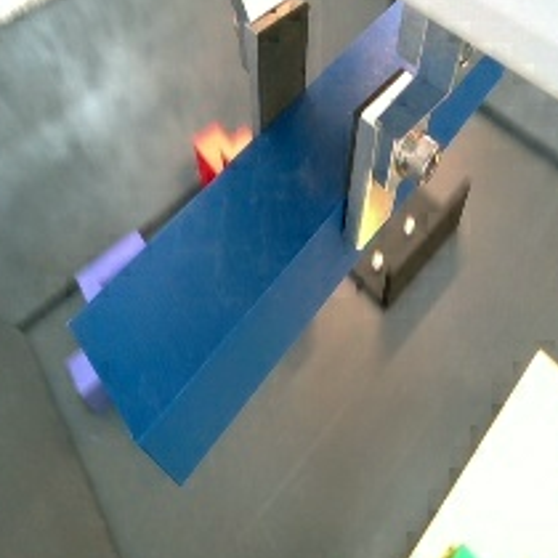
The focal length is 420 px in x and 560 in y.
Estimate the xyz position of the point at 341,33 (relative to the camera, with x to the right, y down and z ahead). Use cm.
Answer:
(9.0, -26.5, 58.5)

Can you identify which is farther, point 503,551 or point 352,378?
point 352,378

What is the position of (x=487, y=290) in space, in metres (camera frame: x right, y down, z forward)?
(0.206, 0.009, 0.403)

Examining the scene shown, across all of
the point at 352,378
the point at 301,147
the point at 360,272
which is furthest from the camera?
the point at 360,272

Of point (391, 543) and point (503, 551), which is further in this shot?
point (391, 543)

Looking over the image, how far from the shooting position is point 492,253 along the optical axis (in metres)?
0.421

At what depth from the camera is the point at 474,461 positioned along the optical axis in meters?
0.283

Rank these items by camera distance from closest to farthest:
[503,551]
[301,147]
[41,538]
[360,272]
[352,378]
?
[301,147] < [503,551] < [41,538] < [352,378] < [360,272]

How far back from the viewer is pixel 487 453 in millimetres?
285

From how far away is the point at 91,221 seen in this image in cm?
44.0

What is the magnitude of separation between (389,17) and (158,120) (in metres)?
0.334

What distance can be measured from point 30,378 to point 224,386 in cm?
31.8

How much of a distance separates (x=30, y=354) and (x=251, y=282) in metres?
0.349

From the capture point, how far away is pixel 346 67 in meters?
0.178

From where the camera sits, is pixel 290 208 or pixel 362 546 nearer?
pixel 290 208

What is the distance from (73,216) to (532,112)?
0.543 metres

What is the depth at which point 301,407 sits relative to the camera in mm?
366

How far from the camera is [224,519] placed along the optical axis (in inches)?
13.02

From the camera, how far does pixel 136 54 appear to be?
45.3cm

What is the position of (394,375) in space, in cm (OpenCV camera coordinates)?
(10.4, 6.5, 37.2)

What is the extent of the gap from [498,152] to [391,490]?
33.3cm

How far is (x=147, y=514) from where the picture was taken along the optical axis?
1.106 feet

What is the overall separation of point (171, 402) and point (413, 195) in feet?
1.291
